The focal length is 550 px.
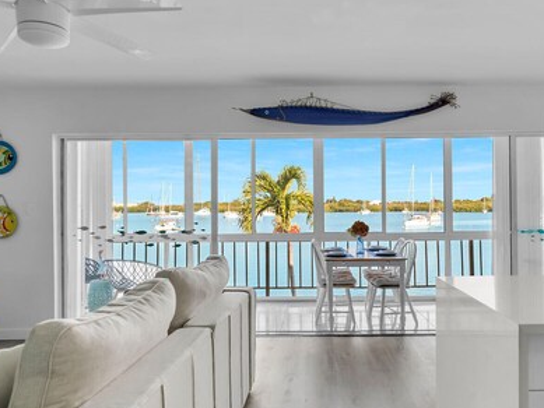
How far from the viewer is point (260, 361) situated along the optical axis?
4264 mm

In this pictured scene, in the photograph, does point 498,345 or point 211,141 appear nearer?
point 498,345

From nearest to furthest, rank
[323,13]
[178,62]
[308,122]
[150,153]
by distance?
[323,13], [178,62], [308,122], [150,153]

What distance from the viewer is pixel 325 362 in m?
4.16

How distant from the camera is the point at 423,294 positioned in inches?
279

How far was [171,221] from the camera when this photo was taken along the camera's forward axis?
6106mm

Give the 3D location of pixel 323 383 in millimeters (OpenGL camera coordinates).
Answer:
(352, -1209, -3670)

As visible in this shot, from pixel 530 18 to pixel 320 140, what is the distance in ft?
8.88

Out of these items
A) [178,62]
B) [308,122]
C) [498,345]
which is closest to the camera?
[498,345]

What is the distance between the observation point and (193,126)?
5385 mm

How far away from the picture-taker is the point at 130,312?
1.85m

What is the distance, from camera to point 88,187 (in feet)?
19.9

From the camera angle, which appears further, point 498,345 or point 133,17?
point 133,17

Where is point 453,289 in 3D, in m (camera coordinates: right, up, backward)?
(0.75, -0.36, -2.21)

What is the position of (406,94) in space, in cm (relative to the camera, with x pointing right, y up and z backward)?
(131, 107, -523)

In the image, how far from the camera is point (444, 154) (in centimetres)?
586

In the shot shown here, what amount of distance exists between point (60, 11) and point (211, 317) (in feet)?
4.98

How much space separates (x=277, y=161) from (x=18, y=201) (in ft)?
9.24

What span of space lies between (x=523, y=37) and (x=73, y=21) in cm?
285

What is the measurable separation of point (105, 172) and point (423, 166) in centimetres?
374

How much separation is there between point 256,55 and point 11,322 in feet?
11.5

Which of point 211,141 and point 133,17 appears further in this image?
point 211,141

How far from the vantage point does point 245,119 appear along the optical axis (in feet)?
17.5
